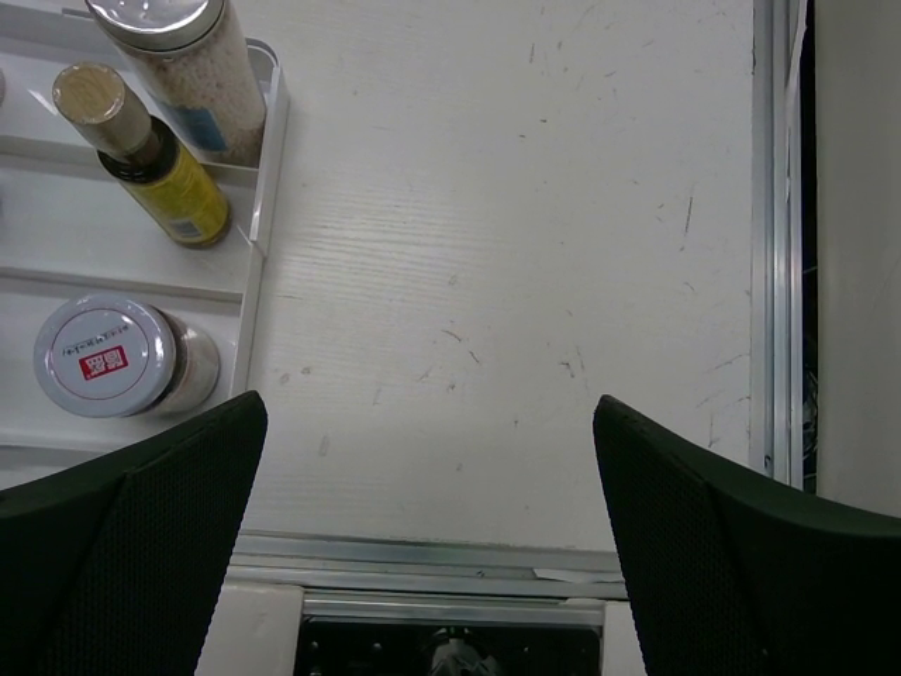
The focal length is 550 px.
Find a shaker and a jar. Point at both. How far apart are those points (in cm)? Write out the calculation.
Shaker: pixel (185, 64), depth ≈ 25.2 cm
Jar: pixel (106, 357), depth ≈ 26.5 cm
Offset in the image plane ≈ 14.3 cm
Depth offset = 26.5 − 25.2 = 1.3 cm
Total distance = √(offset in the image plane² + depth offset²) = √(14.3² + 1.3²) = 14.4 cm
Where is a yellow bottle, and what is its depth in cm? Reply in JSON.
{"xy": [156, 161], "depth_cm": 26.4}
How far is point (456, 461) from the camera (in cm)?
37.8
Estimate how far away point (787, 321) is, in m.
0.449
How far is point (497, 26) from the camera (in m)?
0.421
